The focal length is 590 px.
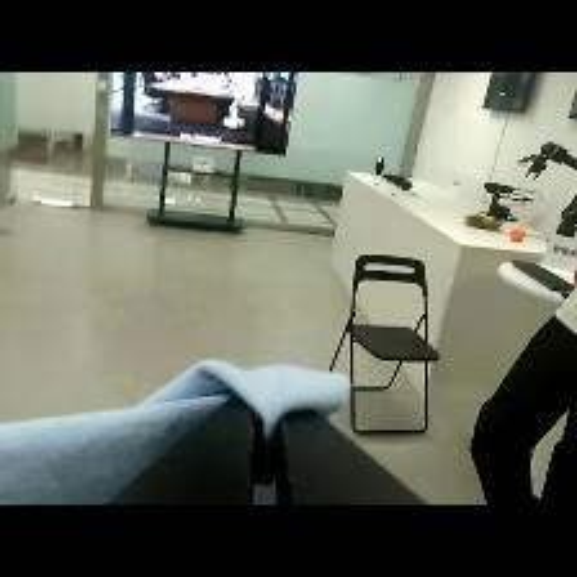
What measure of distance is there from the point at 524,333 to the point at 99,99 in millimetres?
3723

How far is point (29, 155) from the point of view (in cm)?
525.4

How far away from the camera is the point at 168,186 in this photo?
5400mm

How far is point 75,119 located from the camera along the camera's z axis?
4947 millimetres

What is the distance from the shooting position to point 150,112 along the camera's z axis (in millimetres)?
4496

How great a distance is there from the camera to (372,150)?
502.2 centimetres

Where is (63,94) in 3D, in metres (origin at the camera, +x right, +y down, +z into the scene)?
(-1.543, -1.862, 4.864)

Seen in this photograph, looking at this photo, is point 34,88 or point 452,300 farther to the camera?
point 34,88

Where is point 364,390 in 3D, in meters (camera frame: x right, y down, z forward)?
(0.643, 0.396, 3.343)

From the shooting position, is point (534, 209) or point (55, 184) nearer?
point (534, 209)

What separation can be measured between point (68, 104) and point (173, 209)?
1238mm

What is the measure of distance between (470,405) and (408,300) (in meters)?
0.70

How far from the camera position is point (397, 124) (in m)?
4.94

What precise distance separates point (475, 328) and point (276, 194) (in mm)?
2803

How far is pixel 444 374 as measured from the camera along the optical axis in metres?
3.24

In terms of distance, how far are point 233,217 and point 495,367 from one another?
117.23 inches

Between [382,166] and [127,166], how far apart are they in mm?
2231

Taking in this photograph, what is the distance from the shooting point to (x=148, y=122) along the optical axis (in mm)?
4527

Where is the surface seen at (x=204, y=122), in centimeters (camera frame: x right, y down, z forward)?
(-35.3, -151.8, 452.4)

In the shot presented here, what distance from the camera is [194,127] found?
4.54 m
